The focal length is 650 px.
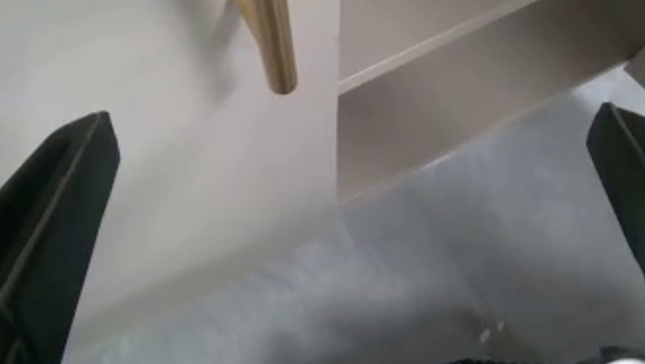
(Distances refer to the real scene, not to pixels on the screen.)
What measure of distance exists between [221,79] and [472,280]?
58.7 centimetres

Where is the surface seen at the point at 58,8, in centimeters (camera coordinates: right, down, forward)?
(-7.4, -4.8, 17.5)

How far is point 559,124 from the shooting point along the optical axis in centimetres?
82.9

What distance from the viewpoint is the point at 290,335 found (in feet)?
2.504

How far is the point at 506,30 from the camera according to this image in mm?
684

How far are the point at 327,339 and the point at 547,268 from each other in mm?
281

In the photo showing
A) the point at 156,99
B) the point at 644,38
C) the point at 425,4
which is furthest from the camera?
the point at 644,38

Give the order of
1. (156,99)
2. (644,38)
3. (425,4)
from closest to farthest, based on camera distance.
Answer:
(156,99), (425,4), (644,38)

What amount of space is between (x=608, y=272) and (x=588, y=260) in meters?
0.027

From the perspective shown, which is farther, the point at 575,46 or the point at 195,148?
the point at 575,46

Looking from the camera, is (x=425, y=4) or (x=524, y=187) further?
(x=524, y=187)

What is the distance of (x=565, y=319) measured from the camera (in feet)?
2.550

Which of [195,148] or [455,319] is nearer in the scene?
[195,148]

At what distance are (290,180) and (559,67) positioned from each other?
369mm

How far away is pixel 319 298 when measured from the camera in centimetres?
77.3

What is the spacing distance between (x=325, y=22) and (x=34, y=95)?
0.117m

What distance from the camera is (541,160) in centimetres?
81.6

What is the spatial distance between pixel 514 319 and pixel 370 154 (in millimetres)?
291

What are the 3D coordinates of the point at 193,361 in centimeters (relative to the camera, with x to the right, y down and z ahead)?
(-15.0, 20.8, 75.1)

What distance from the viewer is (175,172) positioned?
1.107 feet

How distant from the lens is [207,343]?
0.756 metres

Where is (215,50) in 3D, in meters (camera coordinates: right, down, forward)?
(-0.041, -0.050, 0.240)

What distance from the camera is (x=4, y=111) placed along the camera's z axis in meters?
0.208
